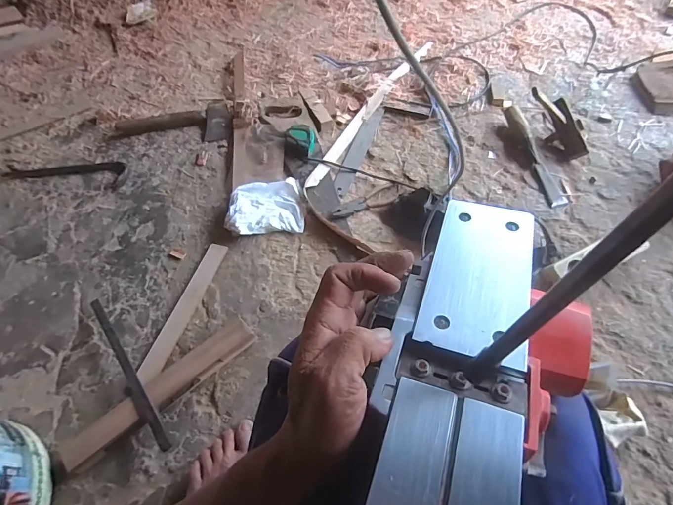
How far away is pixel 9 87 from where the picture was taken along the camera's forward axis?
3.614 feet

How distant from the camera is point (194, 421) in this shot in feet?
2.07

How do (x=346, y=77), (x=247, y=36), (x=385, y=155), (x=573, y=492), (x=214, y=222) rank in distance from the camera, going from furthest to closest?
1. (x=247, y=36)
2. (x=346, y=77)
3. (x=385, y=155)
4. (x=214, y=222)
5. (x=573, y=492)

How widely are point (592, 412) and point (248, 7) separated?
4.670 ft

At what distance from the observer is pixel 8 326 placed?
2.352ft

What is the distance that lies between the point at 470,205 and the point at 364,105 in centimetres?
72.3

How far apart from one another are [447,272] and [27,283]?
32.96 inches

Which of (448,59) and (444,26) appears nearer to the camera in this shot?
(448,59)

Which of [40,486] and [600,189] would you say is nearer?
[40,486]

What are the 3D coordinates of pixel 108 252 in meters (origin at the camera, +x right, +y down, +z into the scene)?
(-0.467, 0.001, 0.795)

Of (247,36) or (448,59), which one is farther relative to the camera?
(247,36)

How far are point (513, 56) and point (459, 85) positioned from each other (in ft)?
0.69

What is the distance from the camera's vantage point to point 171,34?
120.4cm

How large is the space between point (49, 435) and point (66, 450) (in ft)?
0.23

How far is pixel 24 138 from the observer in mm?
991

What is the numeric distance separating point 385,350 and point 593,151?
922 millimetres

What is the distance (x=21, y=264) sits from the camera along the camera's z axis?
2.588 ft

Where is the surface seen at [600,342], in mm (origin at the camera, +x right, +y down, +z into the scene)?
(468, 160, 686)

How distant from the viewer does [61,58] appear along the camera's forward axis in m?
1.17

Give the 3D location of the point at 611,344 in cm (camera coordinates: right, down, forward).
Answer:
(49.0, 16.3, 68.9)

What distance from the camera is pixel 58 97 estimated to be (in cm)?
107.2

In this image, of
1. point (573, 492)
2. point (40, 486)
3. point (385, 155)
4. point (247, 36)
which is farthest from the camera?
point (247, 36)

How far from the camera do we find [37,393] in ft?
2.14
